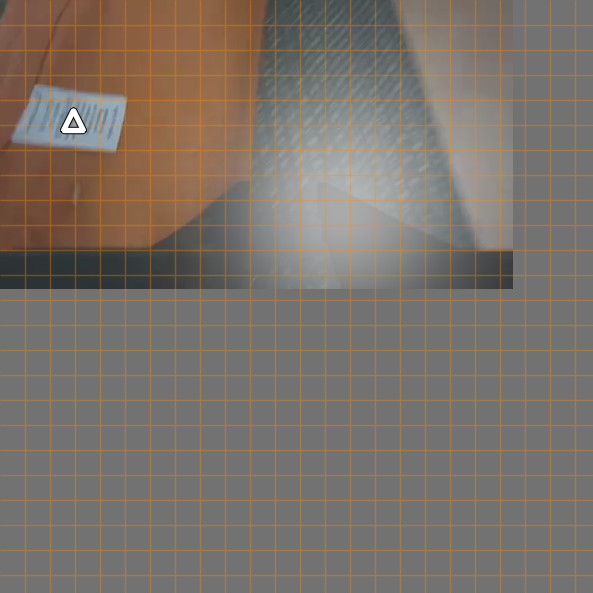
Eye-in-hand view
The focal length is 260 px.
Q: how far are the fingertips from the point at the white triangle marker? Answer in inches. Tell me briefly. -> About 4.2 inches.
